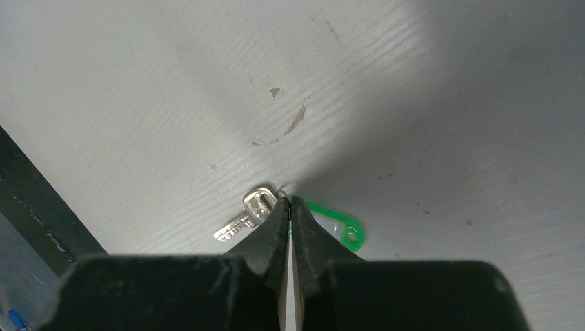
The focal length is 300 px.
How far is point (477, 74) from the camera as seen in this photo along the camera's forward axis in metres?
0.10

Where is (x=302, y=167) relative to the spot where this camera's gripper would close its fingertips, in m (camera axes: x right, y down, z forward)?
(0.006, -0.018, -0.003)

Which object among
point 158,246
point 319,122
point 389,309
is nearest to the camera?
point 389,309

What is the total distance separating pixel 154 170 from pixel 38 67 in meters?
0.11

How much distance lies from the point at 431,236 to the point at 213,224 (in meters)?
0.13

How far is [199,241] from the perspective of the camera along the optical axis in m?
0.20

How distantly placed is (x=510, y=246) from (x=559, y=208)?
0.076ft

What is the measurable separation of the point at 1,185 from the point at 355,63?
37.0cm

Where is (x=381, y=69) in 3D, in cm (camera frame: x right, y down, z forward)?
(3.4, -3.8, 11.4)

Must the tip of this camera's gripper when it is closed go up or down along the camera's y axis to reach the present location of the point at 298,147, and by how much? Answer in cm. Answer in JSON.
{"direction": "up", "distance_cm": 2.7}

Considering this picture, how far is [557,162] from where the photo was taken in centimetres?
10.3

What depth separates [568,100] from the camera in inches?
3.76

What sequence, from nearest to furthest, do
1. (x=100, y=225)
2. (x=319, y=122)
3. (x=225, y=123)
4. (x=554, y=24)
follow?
1. (x=554, y=24)
2. (x=319, y=122)
3. (x=225, y=123)
4. (x=100, y=225)

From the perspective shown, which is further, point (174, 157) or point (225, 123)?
point (174, 157)

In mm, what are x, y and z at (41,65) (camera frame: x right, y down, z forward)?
(-167, -68, 196)

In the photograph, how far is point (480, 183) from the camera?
0.12m

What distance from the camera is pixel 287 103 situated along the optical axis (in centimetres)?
13.6

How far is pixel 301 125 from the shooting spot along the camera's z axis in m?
0.14

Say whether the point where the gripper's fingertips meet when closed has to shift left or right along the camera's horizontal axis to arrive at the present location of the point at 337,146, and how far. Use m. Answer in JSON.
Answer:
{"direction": "right", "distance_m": 0.021}

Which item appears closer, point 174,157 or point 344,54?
point 344,54

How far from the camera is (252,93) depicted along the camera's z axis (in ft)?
0.46

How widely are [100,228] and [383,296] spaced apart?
28.3cm

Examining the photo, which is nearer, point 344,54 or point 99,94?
point 344,54

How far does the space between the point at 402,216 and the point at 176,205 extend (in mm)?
141

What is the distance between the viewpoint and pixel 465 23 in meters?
0.10

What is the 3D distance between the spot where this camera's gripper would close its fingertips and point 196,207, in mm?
73

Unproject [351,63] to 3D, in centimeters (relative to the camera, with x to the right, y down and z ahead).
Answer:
(2.3, -4.1, 11.8)
